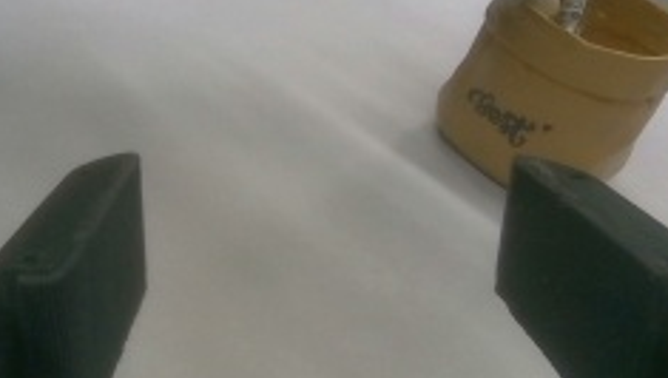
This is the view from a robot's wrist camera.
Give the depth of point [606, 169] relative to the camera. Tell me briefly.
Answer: From the viewpoint of this photo, point [606, 169] is 27.3 centimeters away.
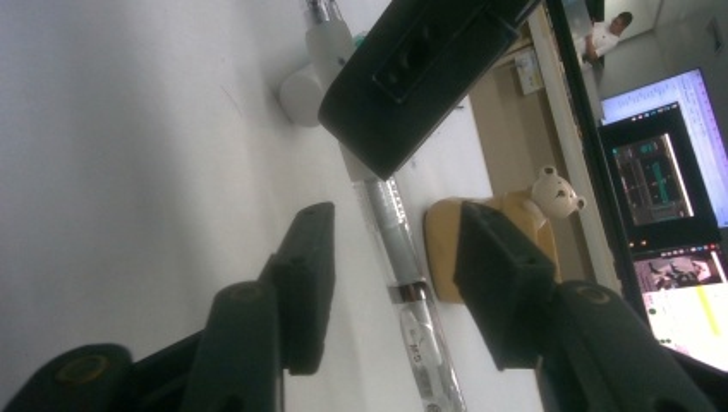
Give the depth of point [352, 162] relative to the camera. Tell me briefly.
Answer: From the viewpoint of this photo, point [352, 162] is 9.6 centimeters away.
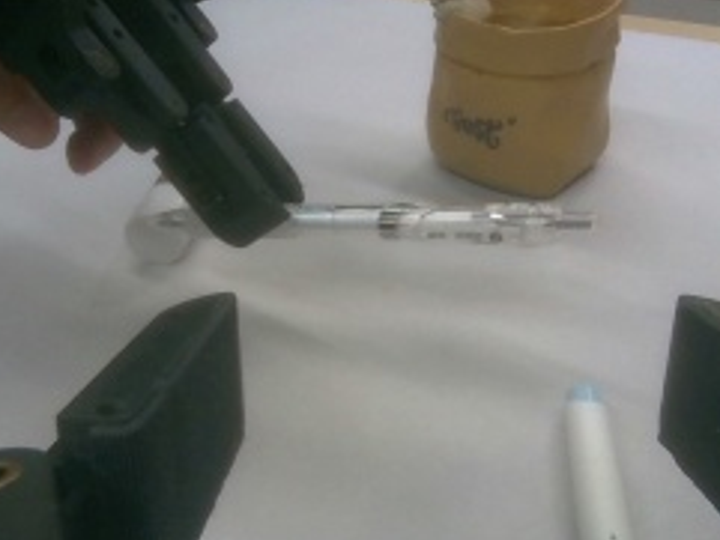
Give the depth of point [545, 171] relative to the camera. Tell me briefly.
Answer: From the viewpoint of this photo, point [545, 171] is 28.2 centimeters away.
